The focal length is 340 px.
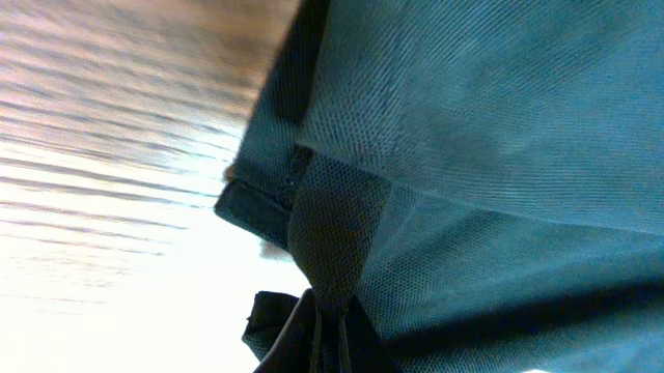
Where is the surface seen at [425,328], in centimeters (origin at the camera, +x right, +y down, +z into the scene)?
(3.4, 5.2, 12.2)

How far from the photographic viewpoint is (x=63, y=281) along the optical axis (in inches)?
4.56

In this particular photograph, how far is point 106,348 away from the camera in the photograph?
138mm

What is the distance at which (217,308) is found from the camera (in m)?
0.13

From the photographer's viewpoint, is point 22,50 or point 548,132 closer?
point 22,50

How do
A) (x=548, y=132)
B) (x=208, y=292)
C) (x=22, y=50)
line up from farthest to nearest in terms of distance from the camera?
(x=208, y=292) > (x=548, y=132) > (x=22, y=50)

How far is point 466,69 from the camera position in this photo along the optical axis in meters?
0.09

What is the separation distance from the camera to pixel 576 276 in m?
0.14

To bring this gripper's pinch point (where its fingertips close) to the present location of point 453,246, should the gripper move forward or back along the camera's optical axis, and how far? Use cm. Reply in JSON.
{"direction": "forward", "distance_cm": 1.8}

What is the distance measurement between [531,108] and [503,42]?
22 millimetres

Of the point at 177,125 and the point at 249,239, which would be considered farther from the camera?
the point at 249,239

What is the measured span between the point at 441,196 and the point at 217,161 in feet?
0.22

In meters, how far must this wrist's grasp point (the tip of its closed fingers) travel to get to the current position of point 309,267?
0.01

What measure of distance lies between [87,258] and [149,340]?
0.155ft

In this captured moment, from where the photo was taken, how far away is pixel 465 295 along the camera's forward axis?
0.12m

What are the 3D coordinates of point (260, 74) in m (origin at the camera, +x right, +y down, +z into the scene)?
(-0.018, -0.027, 0.081)

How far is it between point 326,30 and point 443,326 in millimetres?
109

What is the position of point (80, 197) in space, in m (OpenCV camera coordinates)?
(-0.074, 0.003, 0.097)

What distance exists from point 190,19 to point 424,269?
99 mm

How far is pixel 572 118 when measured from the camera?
101 mm

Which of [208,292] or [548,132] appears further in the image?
[208,292]

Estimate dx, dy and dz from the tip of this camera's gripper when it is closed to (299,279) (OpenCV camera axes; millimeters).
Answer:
(-11, -1, 26)

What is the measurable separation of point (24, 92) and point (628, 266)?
0.21 m

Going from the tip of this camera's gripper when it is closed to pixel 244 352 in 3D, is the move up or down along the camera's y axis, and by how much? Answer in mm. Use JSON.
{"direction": "down", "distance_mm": 38}

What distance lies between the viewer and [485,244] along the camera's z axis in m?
0.12

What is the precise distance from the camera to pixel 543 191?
0.11 metres

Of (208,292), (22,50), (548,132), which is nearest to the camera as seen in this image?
(22,50)
